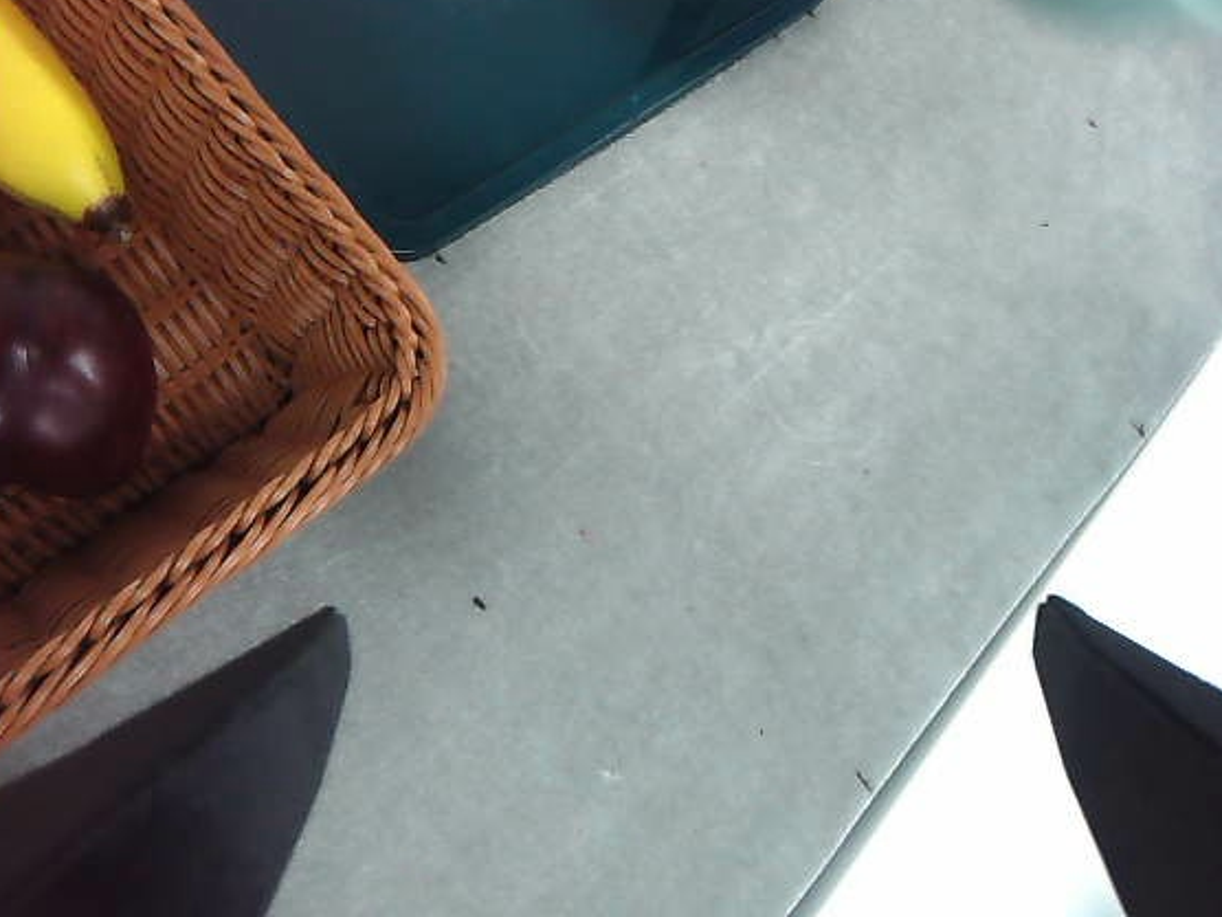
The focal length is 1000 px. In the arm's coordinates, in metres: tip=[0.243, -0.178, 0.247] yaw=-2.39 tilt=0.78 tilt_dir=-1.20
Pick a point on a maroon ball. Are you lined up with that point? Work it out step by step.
Maroon ball: pixel (53, 379)
Going straight down, the gripper lands at: (460, 710)
Error right in the picture ≈ -0.112 m
Error up in the picture ≈ 0.072 m
Picture right, in the arm's axes = (cos(yaw), sin(yaw)) = (cos(-2.39), sin(-2.39)) = (-0.731, -0.683)
Picture up, in the arm's axes = (-sin(yaw), cos(yaw)) = (0.683, -0.731)
Move = error right · picture right + error up · picture up = -0.112 · (-0.731, -0.683) + 0.072 · (0.683, -0.731) = (0.131, 0.024) m
Goal = tip + move = (0.243, -0.178) + (0.131, 0.024) = (0.374, -0.154) m
Distance to move = √(0.131² + 0.024²) = 0.133 m
Lined up (within 0.02 m)? 0.133 ≥ 0.02, so no
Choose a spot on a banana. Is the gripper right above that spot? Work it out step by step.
Banana: pixel (31, 113)
Going straight down, the gripper lands at: (460, 710)
Error right in the picture ≈ -0.135 m
Error up in the picture ≈ 0.151 m
Picture right, in the arm's axes = (cos(yaw), sin(yaw)) = (cos(-2.39), sin(-2.39)) = (-0.731, -0.683)
Picture up, in the arm's axes = (-sin(yaw), cos(yaw)) = (0.683, -0.731)
Move = error right · picture right + error up · picture up = -0.135 · (-0.731, -0.683) + 0.151 · (0.683, -0.731) = (0.202, -0.018) m
Goal = tip + move = (0.243, -0.178) + (0.202, -0.018) = (0.445, -0.196) m
Distance to move = √(0.202² + (-0.018)²) = 0.203 m
Lined up (within 0.02 m)? 0.203 ≥ 0.02, so no
